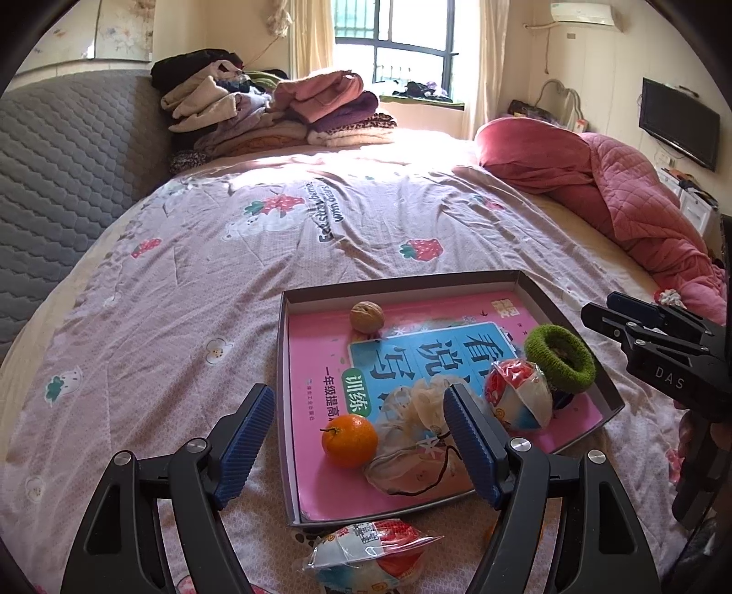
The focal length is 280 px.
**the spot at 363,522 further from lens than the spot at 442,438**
No

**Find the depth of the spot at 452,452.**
15.9cm

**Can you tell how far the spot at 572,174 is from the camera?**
58.0cm

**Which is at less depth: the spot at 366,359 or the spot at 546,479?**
The spot at 546,479

